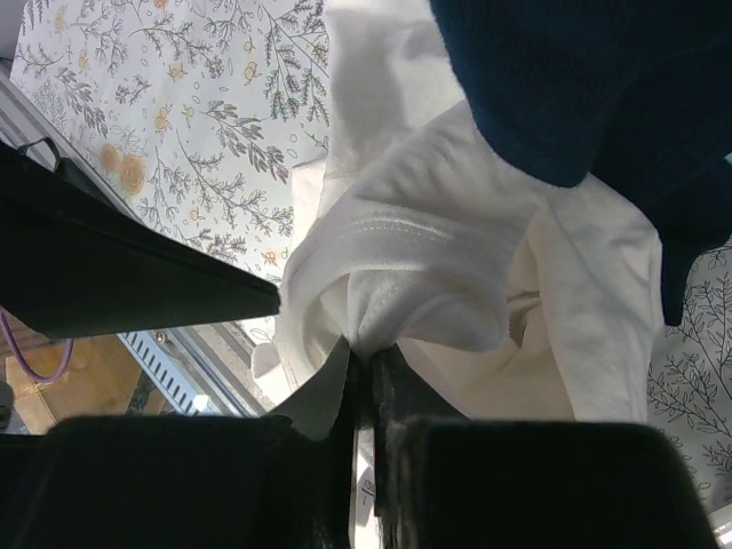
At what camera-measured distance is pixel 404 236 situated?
126 mm

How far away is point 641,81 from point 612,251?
7.3cm

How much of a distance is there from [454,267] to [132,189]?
1.394ft

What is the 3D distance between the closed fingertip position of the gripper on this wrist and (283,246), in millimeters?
226

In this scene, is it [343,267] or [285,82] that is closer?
[343,267]

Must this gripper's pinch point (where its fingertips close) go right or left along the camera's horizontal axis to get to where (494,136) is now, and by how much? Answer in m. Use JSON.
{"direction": "right", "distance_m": 0.043}

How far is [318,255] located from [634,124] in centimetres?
16.0

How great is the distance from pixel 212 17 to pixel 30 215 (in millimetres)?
341

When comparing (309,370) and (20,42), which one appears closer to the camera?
(309,370)

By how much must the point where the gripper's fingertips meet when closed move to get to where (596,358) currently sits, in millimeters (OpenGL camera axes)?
(91, -13, -28)

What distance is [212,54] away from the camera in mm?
372

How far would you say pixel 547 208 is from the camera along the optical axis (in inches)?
7.55

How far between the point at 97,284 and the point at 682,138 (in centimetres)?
22.8

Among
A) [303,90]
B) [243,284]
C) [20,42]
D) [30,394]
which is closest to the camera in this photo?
[243,284]

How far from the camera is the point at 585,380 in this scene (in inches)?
6.96

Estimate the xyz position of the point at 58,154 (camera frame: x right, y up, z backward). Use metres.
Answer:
(-0.348, 0.140, -0.495)

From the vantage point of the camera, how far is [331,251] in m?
0.132

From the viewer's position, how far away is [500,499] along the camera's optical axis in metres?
0.031

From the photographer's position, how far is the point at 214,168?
38.5 cm

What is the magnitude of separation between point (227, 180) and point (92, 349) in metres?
0.780

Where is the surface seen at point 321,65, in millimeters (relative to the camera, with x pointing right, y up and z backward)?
(-35, 155, -322)

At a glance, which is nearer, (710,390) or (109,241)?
(109,241)

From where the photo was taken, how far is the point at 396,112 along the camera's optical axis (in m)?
0.252

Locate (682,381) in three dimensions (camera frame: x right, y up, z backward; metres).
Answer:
(0.168, -0.055, -0.238)

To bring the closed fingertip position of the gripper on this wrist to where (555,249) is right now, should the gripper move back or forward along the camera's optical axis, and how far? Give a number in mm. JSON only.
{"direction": "forward", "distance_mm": 43}

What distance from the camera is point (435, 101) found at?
0.243 m

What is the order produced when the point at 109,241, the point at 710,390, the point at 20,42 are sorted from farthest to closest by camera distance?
the point at 20,42 > the point at 710,390 > the point at 109,241
